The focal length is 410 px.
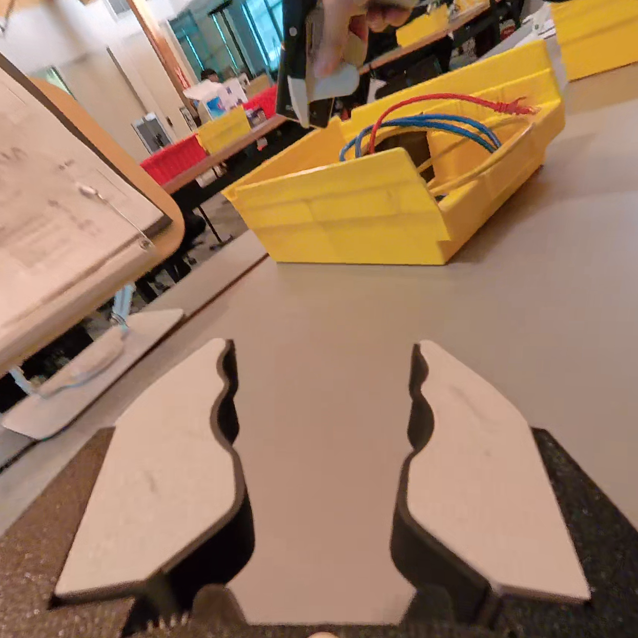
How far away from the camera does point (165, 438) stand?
0.276 ft

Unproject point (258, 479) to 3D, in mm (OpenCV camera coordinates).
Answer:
(-37, 101, 243)

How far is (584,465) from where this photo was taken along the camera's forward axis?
0.166 meters

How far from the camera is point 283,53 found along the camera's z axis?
395 mm

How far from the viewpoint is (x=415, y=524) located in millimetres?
65

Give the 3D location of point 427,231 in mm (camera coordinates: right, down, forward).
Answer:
(88, -66, 345)

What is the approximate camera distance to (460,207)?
33.5 cm

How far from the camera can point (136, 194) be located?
0.492 metres

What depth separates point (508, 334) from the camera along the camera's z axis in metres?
0.255

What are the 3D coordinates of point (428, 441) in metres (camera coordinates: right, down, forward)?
(0.023, 0.027, 0.083)

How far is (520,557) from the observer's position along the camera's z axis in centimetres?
5.9

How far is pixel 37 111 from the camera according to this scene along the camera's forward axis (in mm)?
480

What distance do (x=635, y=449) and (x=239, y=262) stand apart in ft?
1.801
